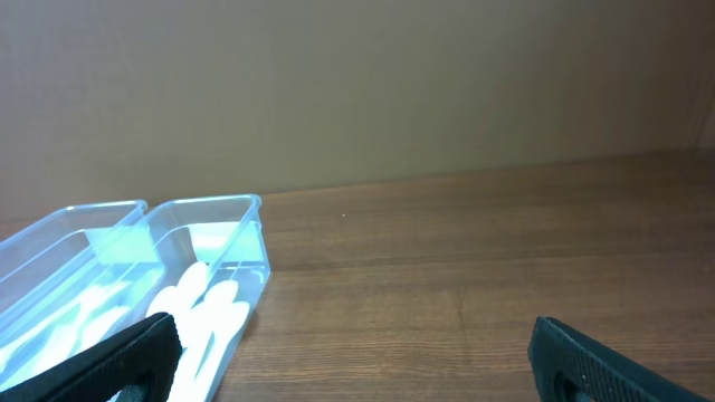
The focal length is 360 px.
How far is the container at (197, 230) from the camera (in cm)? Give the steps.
Actual span ~ 25.4 cm
Edge pixels: (37, 298), (258, 298)
Span in the image = 258 - 37 = 221 px
Depth = focal length * actual span / span in the image = 360 * 25.4 / 221 = 41.4 cm
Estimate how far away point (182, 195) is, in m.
0.671
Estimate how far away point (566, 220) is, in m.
0.459
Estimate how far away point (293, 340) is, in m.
0.344
